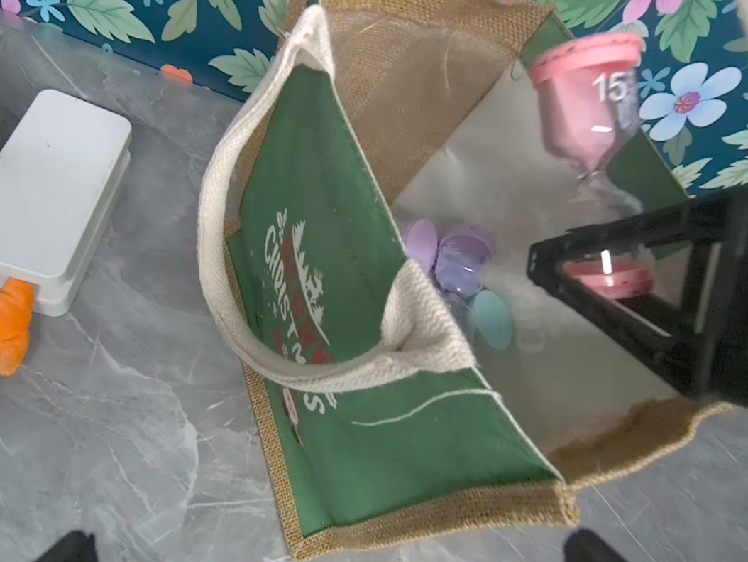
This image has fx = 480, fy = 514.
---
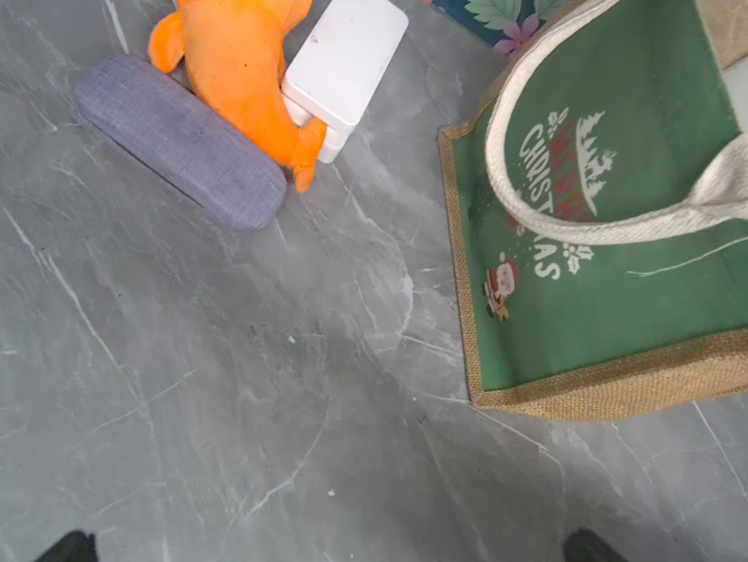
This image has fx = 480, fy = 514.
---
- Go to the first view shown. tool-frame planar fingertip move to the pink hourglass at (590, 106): Right 4 inches and up 2 inches.
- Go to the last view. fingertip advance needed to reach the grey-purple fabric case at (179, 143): 11 inches.
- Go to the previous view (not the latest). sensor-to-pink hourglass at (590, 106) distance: 8 inches.
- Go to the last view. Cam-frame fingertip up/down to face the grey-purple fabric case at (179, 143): Up.
